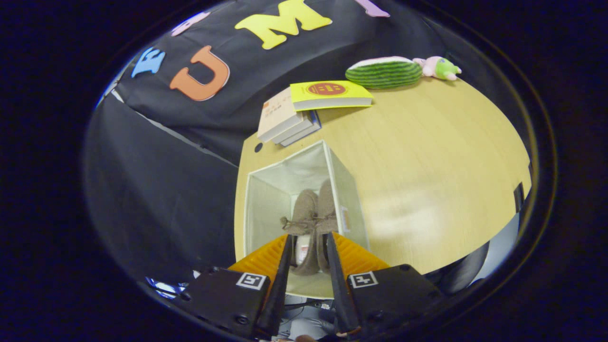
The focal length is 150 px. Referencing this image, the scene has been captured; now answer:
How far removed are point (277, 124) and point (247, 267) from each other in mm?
463

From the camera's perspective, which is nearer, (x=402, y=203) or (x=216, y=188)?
(x=402, y=203)

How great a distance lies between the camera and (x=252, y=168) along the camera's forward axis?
653mm

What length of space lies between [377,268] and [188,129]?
104.7 centimetres

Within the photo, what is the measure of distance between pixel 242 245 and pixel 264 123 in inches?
20.90

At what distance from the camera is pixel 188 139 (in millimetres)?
733

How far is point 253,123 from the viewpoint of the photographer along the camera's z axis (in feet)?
2.577

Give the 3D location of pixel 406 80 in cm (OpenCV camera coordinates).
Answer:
(34.6, -37.3, 35.2)

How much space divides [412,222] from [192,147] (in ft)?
3.725

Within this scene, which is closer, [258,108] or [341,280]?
[341,280]

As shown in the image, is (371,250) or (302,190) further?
(302,190)

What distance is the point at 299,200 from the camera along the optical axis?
0.377 m

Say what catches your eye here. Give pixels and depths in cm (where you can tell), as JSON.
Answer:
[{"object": "watermelon-shaped plush", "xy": [384, 72], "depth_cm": 35.1}, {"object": "yellow book", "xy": [328, 95], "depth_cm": 41.6}, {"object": "white fabric storage box", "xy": [346, 190]}, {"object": "wooden table", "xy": [427, 161], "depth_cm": 27.0}]

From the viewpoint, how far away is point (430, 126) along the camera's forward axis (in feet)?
0.962

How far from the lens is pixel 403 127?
0.343 metres

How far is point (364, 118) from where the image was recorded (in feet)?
1.421

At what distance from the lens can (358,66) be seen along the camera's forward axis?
14.79 inches

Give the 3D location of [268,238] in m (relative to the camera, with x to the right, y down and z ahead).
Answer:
(-0.090, 0.171, 0.305)
